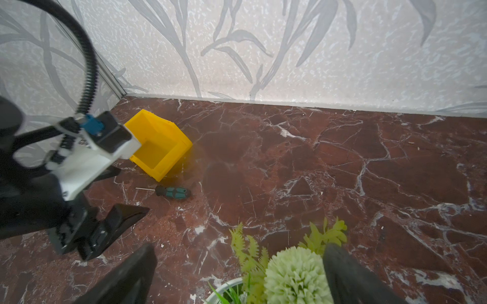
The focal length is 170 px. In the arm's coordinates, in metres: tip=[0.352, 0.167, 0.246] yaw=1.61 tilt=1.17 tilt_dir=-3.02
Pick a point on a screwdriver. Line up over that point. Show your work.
Screwdriver: pixel (180, 193)
Going straight down, the gripper lands at: (259, 276)
Offset right in the image: about -0.173 m
Offset up in the image: about 0.154 m
Image right, in the arm's axes = (cos(yaw), sin(yaw)) = (cos(1.61), sin(1.61)) = (-0.039, 0.999)
Image up, in the arm's axes = (-sin(yaw), cos(yaw)) = (-0.999, -0.039)
Move = offset right * image right + offset up * image up = -0.173 * (-0.039, 0.999) + 0.154 * (-0.999, -0.039) = (-0.147, -0.179) m
Target = tip + move = (0.352, 0.167) + (-0.147, -0.179) = (0.205, -0.012) m
Distance to move = sqrt((-0.147)^2 + (-0.179)^2) = 0.232 m
Lined up before the move (within 0.02 m)? 0.232 >= 0.02, so no
